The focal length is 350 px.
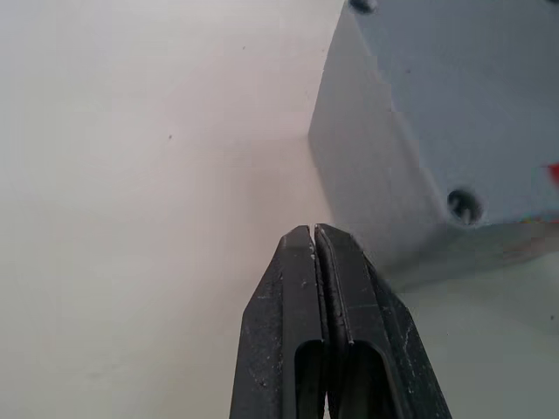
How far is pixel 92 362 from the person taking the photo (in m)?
0.09

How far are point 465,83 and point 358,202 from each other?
39mm

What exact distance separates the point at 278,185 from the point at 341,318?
71mm

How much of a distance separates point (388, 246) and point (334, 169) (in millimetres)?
37

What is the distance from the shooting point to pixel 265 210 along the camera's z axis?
11.9 centimetres

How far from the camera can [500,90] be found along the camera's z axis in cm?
8.0

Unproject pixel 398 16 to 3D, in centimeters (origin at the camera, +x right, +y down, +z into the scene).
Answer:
(3.0, -4.8, 8.5)

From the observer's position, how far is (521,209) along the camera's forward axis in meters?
0.07

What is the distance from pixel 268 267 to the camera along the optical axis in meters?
0.07

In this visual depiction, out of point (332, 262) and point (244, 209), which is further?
point (244, 209)

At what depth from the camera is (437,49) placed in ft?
0.27

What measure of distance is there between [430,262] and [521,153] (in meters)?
0.03

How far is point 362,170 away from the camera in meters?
0.09

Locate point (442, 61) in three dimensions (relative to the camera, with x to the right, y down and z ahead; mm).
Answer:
(38, -35, 81)

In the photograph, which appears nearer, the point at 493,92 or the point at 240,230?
the point at 493,92

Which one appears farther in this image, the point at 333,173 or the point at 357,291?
the point at 333,173

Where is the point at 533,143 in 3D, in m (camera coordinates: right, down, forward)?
(0.056, -0.014, 0.075)

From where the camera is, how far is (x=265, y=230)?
11.5 centimetres

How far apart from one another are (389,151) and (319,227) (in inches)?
0.99

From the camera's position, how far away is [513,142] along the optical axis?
0.242 ft

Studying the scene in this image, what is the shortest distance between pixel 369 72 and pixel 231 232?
0.208 feet
